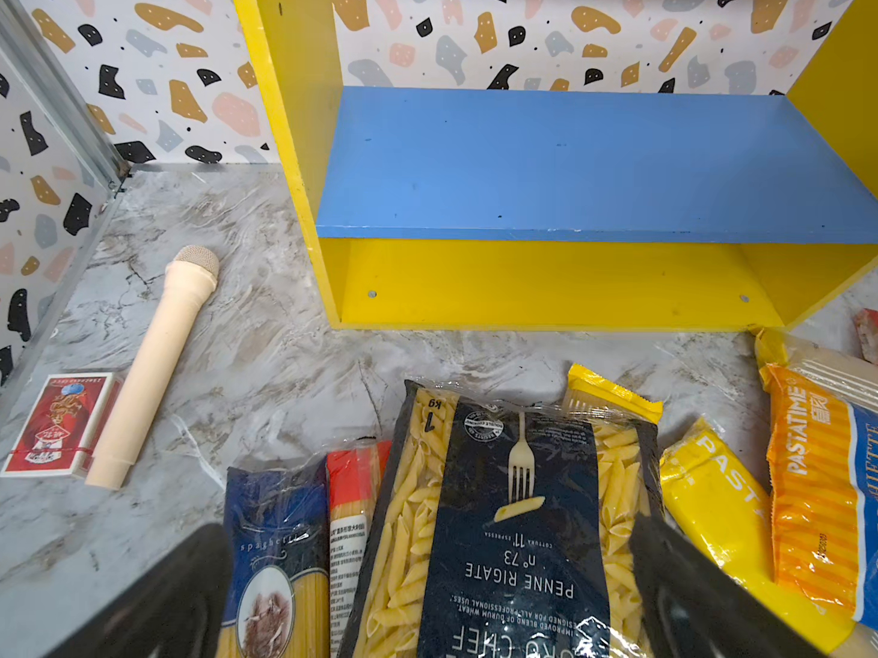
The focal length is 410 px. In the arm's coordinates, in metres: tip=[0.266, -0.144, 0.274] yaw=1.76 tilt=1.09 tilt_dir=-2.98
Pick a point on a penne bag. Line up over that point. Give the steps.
Penne bag: pixel (514, 491)
Where the gripper would land: (414, 601)
Offset right in the image ≈ 0.068 m
Offset up in the image ≈ 0.058 m
Image right, in the arm's axes = (cos(yaw), sin(yaw)) = (cos(1.76), sin(1.76)) = (-0.188, 0.982)
Image up, in the arm's axes = (-sin(yaw), cos(yaw)) = (-0.982, -0.188)
Move = offset right · image right + offset up · image up = 0.068 · (-0.188, 0.982) + 0.058 · (-0.982, -0.188) = (-0.070, 0.056) m
Goal = tip + move = (0.266, -0.144) + (-0.070, 0.056) = (0.196, -0.088) m
Length of the move = √((-0.070)² + 0.056²) = 0.090 m
Lined up before moving (within 0.02 m)? 0.090 ≥ 0.02, so no
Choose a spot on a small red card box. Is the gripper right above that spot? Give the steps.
Small red card box: pixel (77, 396)
Where the gripper would land: (414, 601)
Offset right in the image ≈ -0.309 m
Offset up in the image ≈ 0.153 m
Image right, in the arm's axes = (cos(yaw), sin(yaw)) = (cos(1.76), sin(1.76)) = (-0.188, 0.982)
Image up, in the arm's axes = (-sin(yaw), cos(yaw)) = (-0.982, -0.188)
Move = offset right · image right + offset up · image up = -0.309 · (-0.188, 0.982) + 0.153 · (-0.982, -0.188) = (-0.092, -0.332) m
Goal = tip + move = (0.266, -0.144) + (-0.092, -0.332) = (0.174, -0.476) m
Length of the move = √((-0.092)² + (-0.332)²) = 0.345 m
Lined up (within 0.02 m)? 0.345 ≥ 0.02, so no
